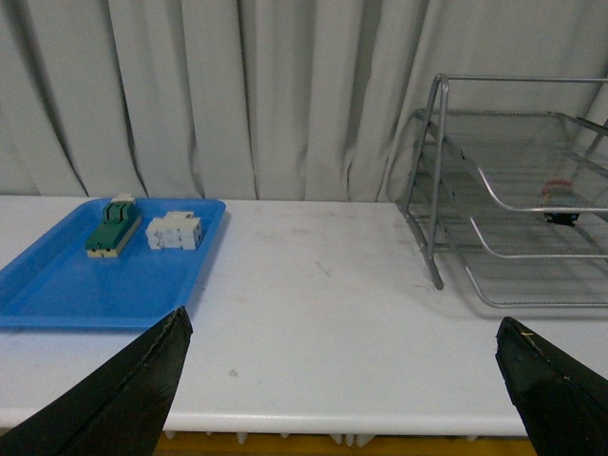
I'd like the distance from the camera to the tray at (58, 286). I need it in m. Approximately 0.525 m.
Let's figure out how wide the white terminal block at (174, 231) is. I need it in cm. Approximately 8.4 cm.
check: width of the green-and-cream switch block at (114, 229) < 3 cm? No.
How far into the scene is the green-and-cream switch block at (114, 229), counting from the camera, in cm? Approximately 59.8 cm.
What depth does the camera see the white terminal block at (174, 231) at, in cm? Approximately 58.7 cm.
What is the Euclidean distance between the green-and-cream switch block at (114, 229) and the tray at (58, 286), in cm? Approximately 11.7 cm.
